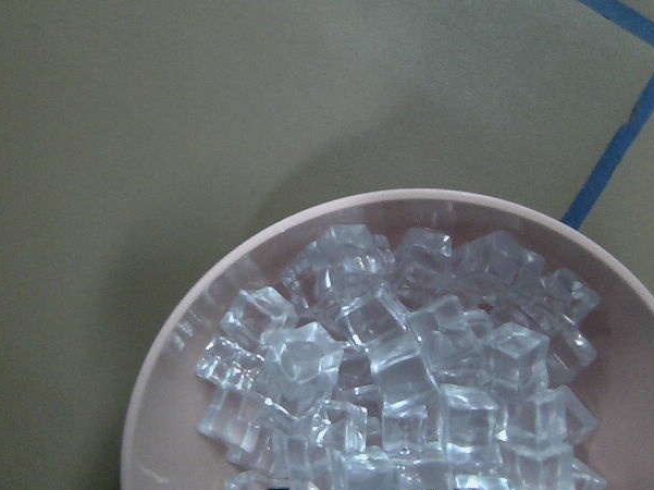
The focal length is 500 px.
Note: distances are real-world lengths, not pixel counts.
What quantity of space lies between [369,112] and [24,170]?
18.3 centimetres

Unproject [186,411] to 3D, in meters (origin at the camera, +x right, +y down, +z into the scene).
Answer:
(-0.059, 0.070, 0.211)

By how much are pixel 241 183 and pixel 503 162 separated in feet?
0.445

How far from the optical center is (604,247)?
26.0 cm

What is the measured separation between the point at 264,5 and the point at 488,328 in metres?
0.190

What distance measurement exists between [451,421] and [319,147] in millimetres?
144

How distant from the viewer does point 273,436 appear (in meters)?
0.222

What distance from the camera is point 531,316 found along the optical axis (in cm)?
20.2

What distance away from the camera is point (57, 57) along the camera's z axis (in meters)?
0.260

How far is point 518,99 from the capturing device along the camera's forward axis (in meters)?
0.255

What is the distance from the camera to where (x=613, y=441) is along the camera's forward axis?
0.212m

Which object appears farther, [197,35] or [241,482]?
[197,35]

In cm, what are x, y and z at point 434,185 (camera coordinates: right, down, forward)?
(5.6, -3.1, 26.0)

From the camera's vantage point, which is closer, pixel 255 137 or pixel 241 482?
pixel 241 482

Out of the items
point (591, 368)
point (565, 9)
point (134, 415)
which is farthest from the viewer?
point (565, 9)

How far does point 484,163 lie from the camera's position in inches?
10.16

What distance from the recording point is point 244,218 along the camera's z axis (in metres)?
0.263
